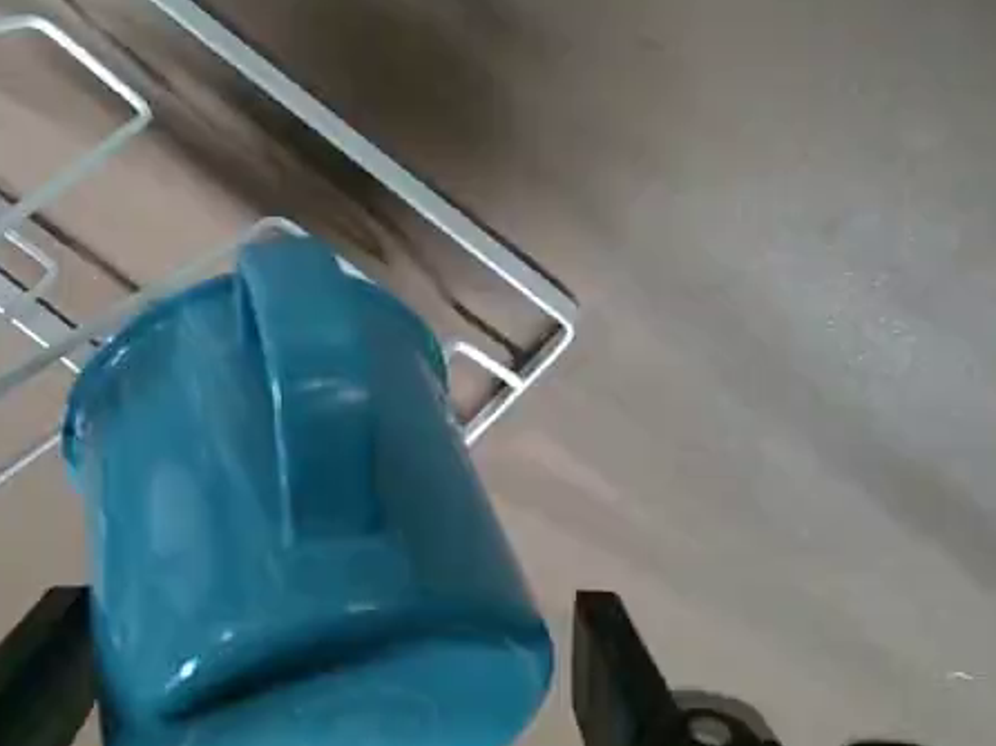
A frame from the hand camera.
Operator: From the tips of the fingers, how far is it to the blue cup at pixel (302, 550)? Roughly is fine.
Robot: About 5 centimetres
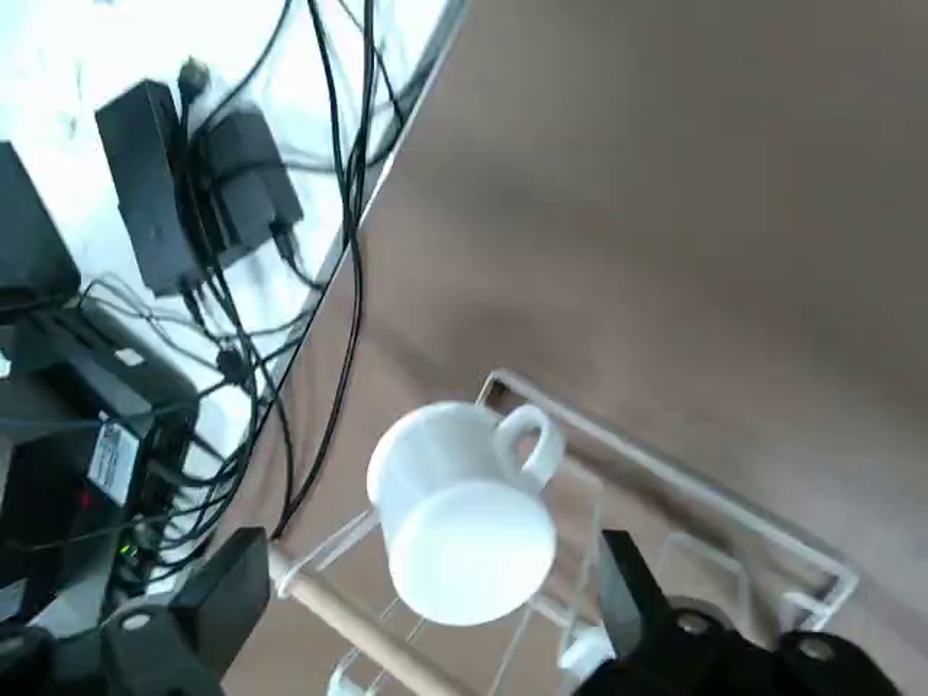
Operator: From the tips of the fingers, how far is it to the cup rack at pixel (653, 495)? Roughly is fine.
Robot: About 23 centimetres
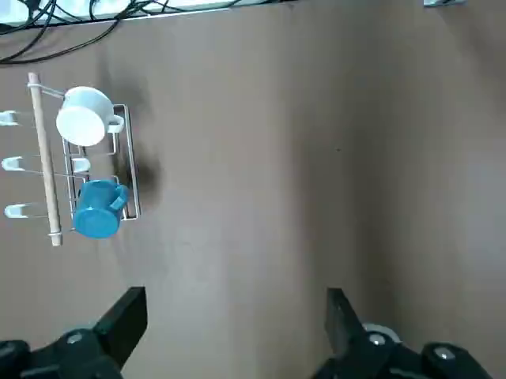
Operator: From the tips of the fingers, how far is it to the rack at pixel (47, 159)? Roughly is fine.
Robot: About 43 centimetres
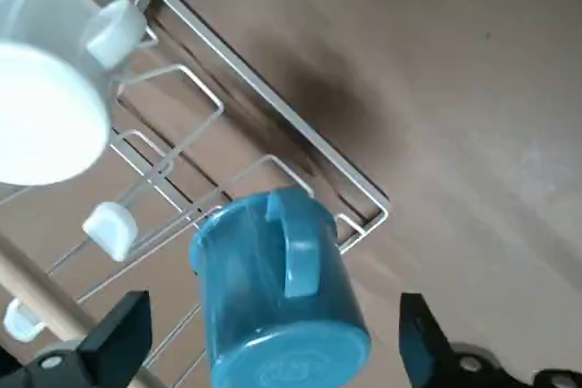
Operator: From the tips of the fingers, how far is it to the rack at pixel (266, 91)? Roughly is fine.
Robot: About 18 centimetres
